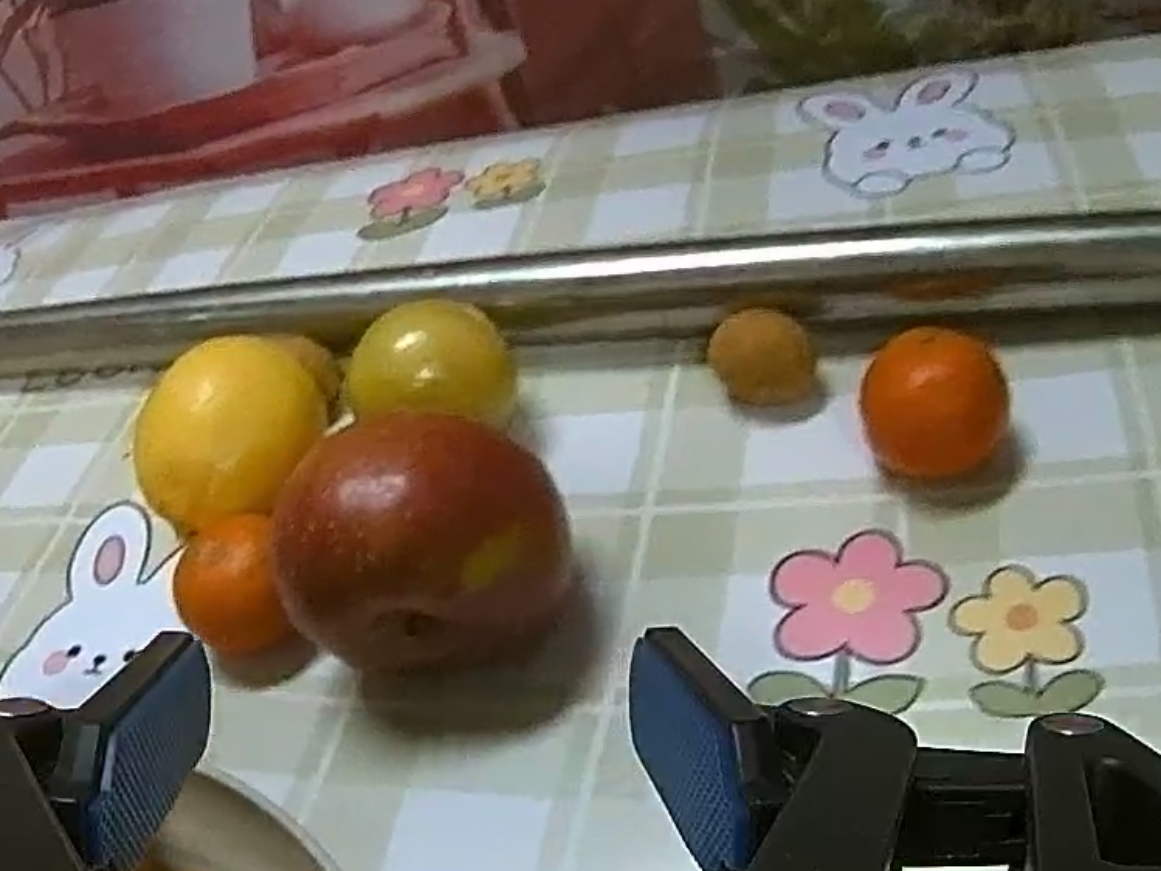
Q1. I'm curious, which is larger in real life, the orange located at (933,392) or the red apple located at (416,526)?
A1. red apple

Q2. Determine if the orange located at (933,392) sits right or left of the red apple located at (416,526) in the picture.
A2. right

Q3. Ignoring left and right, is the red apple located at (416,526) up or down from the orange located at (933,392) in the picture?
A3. down

